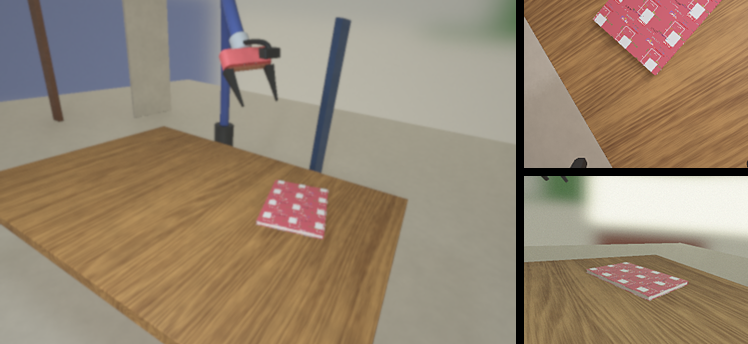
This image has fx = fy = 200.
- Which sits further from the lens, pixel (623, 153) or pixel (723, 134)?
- Of pixel (723, 134) and pixel (623, 153), the more distant from the viewpoint is pixel (623, 153).
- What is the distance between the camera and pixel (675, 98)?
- Pixel (675, 98) is at a depth of 0.349 meters.
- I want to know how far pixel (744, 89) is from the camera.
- The depth of pixel (744, 89) is 0.314 meters.
